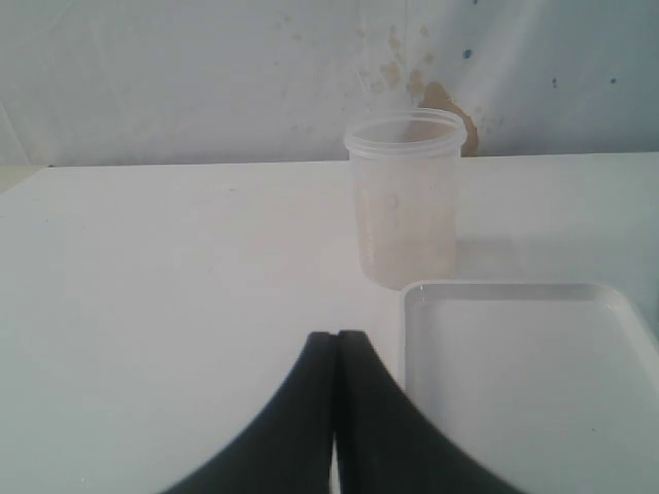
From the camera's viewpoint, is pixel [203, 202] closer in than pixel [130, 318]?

No.

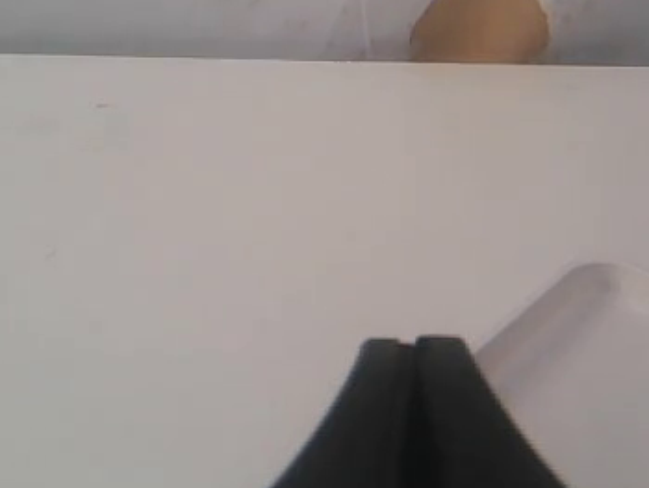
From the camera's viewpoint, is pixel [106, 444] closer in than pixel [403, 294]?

Yes.

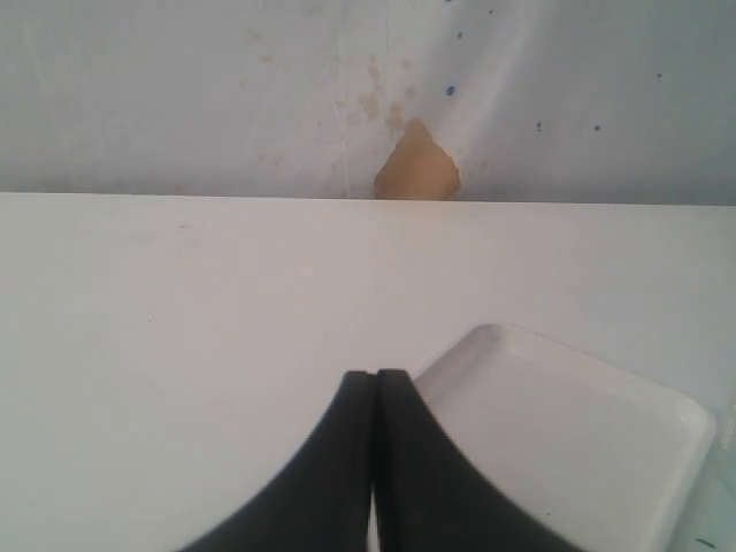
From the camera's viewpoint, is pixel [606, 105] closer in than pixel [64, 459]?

No.

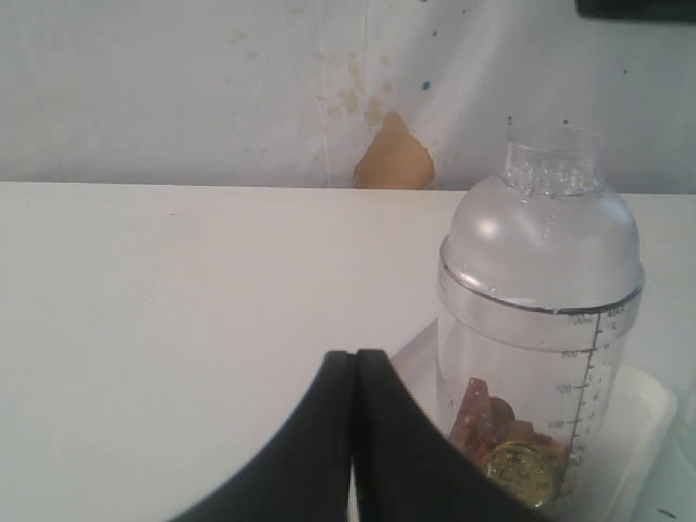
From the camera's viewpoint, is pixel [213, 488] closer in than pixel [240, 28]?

Yes.

